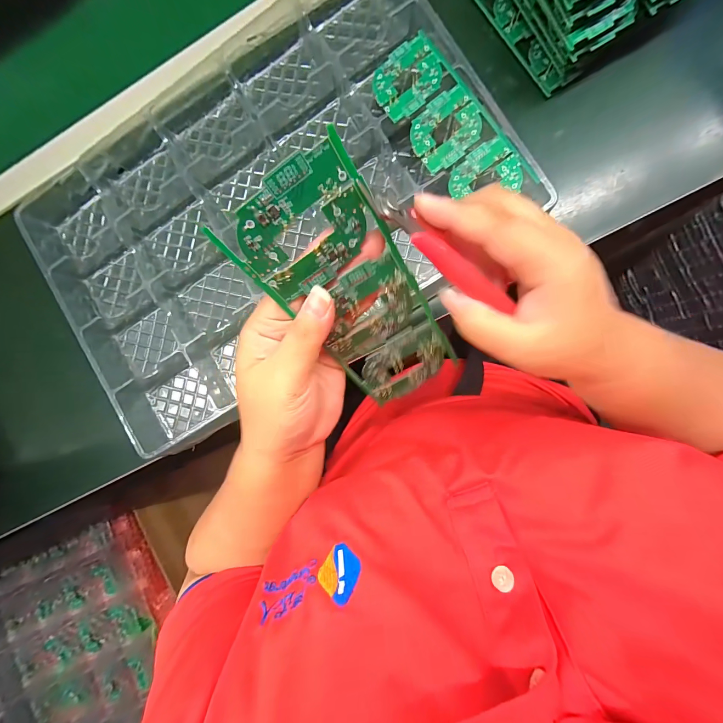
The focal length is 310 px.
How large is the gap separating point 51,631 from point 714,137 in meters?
1.29

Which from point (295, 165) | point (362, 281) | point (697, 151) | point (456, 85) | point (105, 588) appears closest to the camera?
point (295, 165)

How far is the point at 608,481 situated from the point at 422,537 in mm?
106

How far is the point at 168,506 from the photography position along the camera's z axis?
66.5cm

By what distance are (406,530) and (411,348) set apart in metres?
0.12

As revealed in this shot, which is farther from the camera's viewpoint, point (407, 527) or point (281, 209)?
point (407, 527)

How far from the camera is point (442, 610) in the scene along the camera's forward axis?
0.519ft

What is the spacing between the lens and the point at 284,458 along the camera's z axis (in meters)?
0.20

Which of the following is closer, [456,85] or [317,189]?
[317,189]

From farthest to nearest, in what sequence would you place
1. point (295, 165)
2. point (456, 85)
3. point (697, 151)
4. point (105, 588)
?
point (105, 588) → point (697, 151) → point (456, 85) → point (295, 165)

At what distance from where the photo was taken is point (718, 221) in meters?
0.33

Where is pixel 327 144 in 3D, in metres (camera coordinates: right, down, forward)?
(-0.014, -0.087, 0.126)

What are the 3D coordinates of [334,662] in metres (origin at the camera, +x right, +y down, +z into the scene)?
(-0.013, 0.147, 0.153)

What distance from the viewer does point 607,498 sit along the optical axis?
0.16m

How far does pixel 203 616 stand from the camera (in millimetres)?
224

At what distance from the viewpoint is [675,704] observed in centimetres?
11.5

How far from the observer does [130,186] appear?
354mm

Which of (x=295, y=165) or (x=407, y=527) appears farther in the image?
(x=407, y=527)

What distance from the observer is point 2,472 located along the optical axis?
0.38 meters

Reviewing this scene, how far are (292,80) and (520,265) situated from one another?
1.107 feet

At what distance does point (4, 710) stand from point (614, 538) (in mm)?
1079

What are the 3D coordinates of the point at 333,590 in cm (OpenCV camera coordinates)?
(-1.5, 12.8, 17.5)

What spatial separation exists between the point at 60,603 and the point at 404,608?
828mm
